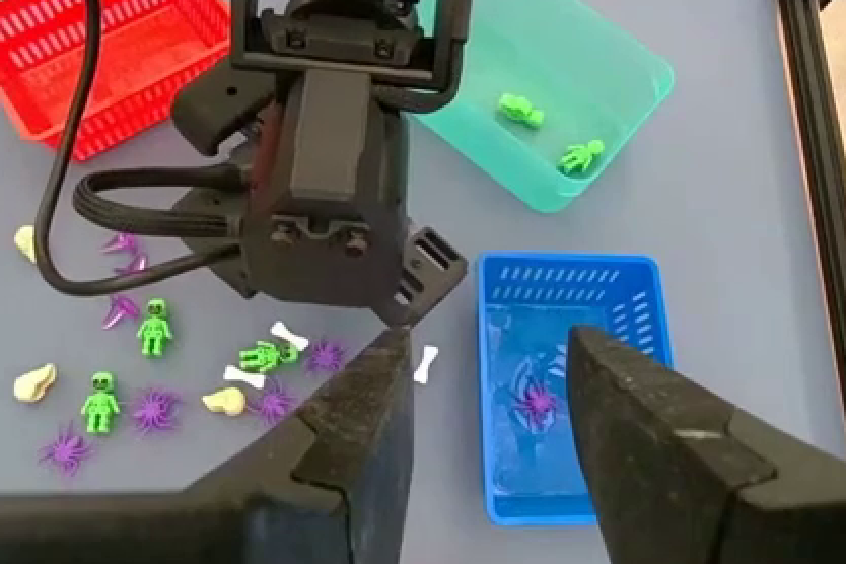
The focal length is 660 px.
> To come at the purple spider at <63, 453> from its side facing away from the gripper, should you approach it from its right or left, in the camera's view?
left
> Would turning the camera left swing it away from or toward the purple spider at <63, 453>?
toward
